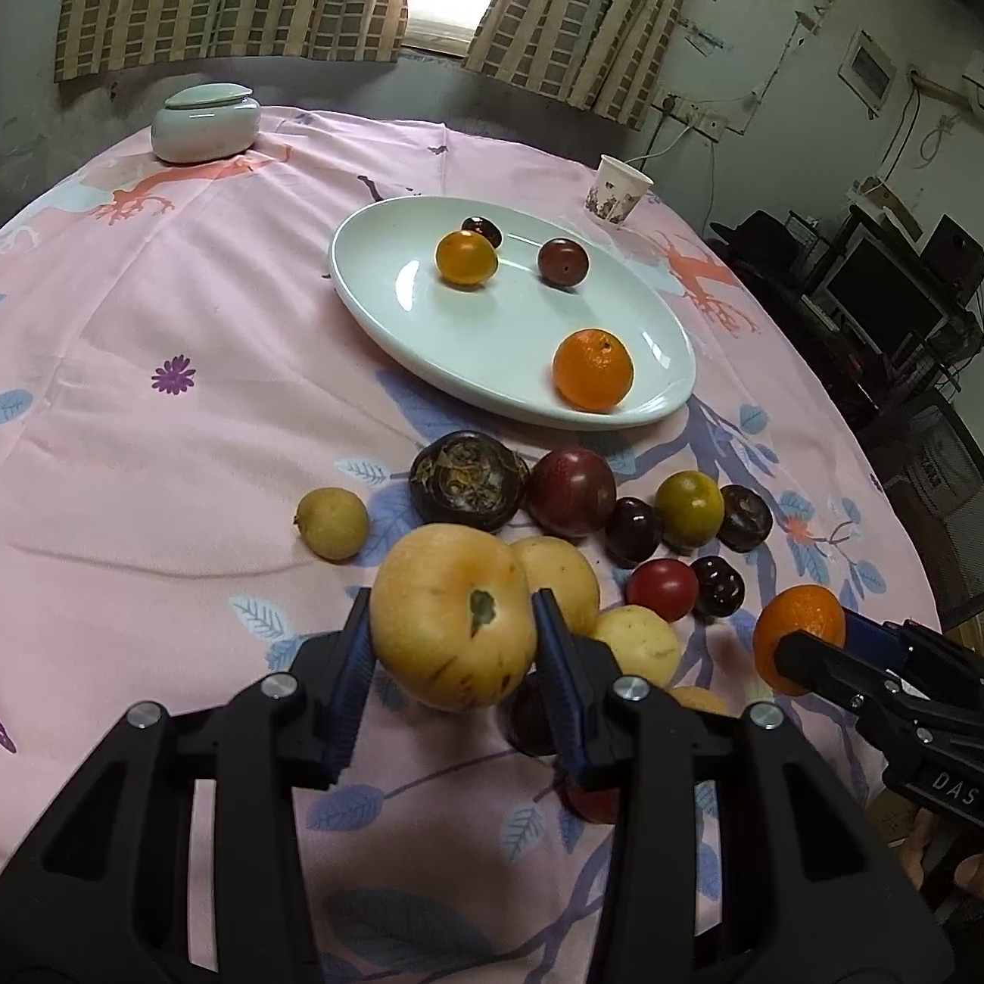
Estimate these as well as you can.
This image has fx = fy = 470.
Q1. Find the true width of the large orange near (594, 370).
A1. I'd estimate 4.5 centimeters.

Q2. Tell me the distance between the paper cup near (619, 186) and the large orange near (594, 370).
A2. The distance is about 37.9 centimeters.

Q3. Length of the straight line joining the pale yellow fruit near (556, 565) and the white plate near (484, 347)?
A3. That's roughly 15.4 centimeters.

